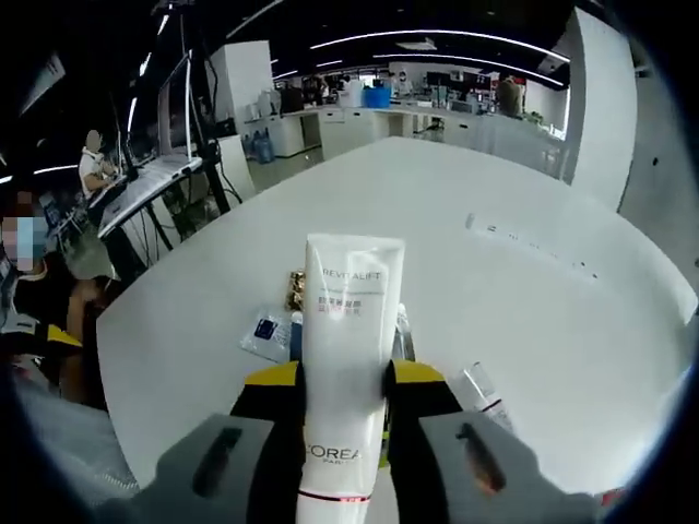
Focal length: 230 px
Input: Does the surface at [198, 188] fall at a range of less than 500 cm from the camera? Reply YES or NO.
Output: YES.
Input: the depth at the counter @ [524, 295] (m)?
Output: 0.223 m.
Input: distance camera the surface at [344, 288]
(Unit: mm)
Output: 94 mm.
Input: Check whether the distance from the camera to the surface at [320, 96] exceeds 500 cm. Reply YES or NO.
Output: NO.
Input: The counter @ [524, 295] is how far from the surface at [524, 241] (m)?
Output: 0.129 m.
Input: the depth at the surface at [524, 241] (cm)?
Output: 29.9 cm.
